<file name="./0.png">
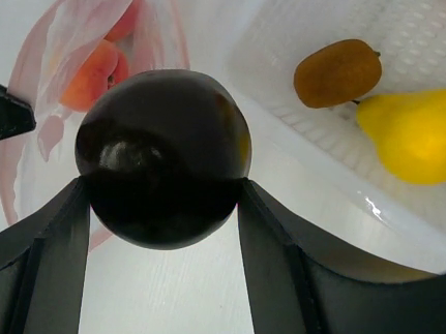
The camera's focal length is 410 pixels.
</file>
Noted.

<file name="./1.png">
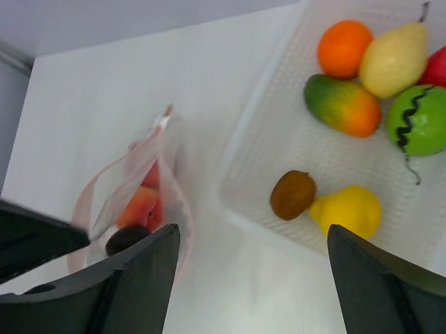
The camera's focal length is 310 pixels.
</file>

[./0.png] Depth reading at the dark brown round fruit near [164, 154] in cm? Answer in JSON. {"answer_cm": 12.2}
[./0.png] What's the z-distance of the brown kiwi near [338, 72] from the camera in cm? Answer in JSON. {"answer_cm": 31.9}
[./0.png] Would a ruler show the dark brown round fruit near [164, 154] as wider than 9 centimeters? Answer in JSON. {"answer": false}
